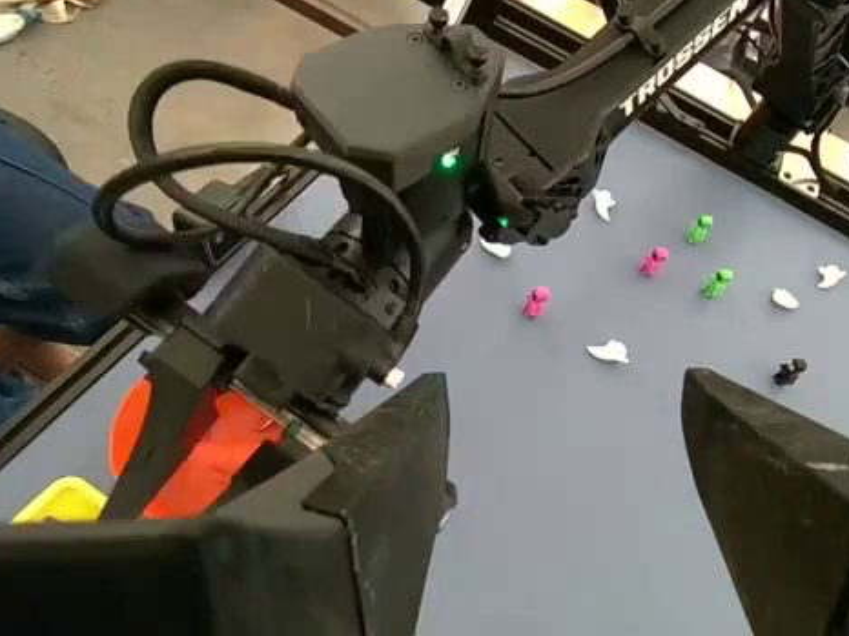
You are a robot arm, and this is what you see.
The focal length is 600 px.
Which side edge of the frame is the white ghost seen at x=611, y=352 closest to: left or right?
right
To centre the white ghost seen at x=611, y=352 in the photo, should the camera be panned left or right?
right
